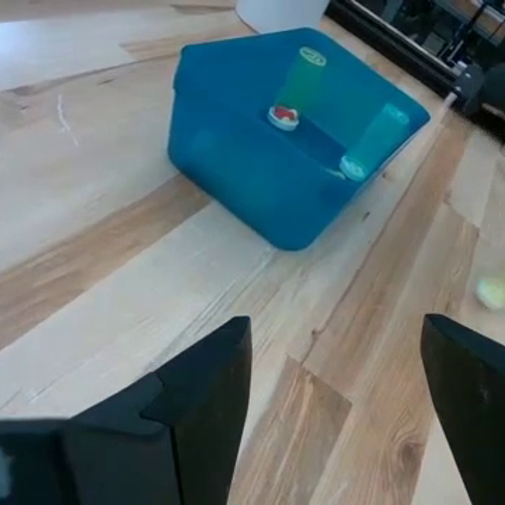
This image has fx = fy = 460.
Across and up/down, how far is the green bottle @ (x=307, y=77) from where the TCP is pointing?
left 0.006 meters and up 0.066 meters
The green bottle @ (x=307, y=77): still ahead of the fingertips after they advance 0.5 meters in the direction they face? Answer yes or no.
no
